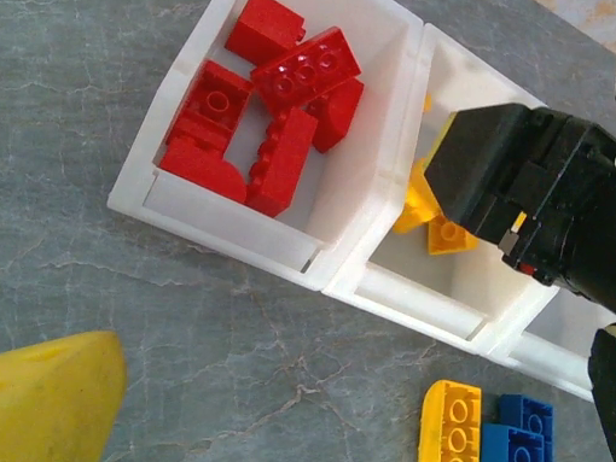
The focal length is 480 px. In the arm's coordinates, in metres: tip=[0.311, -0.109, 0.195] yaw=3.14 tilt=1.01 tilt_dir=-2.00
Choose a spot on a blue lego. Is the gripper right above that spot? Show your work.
Blue lego: at (507, 445)
Spot straight below the gripper: (158, 377)
Gap right in the picture ≈ 0.199 m
Gap up in the picture ≈ -0.038 m
Picture right, in the arm's axes = (cos(yaw), sin(yaw)) = (cos(3.14), sin(3.14)) = (-1.000, 0.002)
Picture up, in the arm's axes = (-sin(yaw), cos(yaw)) = (-0.002, -1.000)
Move = gap right · picture right + gap up · picture up = 0.199 · (-1.000, 0.002) + (-0.038) · (-0.002, -1.000) = (-0.199, 0.038) m
Target = tip + move = (0.311, -0.109) + (-0.199, 0.038) = (0.112, -0.071) m
Distance to move = √((-0.199)² + 0.038²) = 0.203 m
Lined up (within 0.02 m)? 0.203 ≥ 0.02, so no
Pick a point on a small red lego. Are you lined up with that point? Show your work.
Small red lego: at (266, 29)
Spot straight below the gripper: (158, 377)
Gap right in the picture ≈ 0.027 m
Gap up in the picture ≈ 0.204 m
Picture right, in the arm's axes = (cos(yaw), sin(yaw)) = (cos(3.14), sin(3.14)) = (-1.000, 0.002)
Picture up, in the arm's axes = (-sin(yaw), cos(yaw)) = (-0.002, -1.000)
Move = gap right · picture right + gap up · picture up = 0.027 · (-1.000, 0.002) + 0.204 · (-0.002, -1.000) = (-0.027, -0.204) m
Target = tip + move = (0.311, -0.109) + (-0.027, -0.204) = (0.284, -0.313) m
Distance to move = √((-0.027)² + (-0.204)²) = 0.206 m
Lined up (within 0.02 m)? 0.206 ≥ 0.02, so no
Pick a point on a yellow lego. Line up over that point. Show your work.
Yellow lego: at (448, 443)
Spot straight below the gripper: (158, 377)
Gap right in the picture ≈ 0.166 m
Gap up in the picture ≈ -0.036 m
Picture right, in the arm's axes = (cos(yaw), sin(yaw)) = (cos(3.14), sin(3.14)) = (-1.000, 0.002)
Picture up, in the arm's axes = (-sin(yaw), cos(yaw)) = (-0.002, -1.000)
Move = gap right · picture right + gap up · picture up = 0.166 · (-1.000, 0.002) + (-0.036) · (-0.002, -1.000) = (-0.166, 0.036) m
Target = tip + move = (0.311, -0.109) + (-0.166, 0.036) = (0.145, -0.073) m
Distance to move = √((-0.166)² + 0.036²) = 0.170 m
Already lined up (within 0.02 m)? 0.170 ≥ 0.02, so no
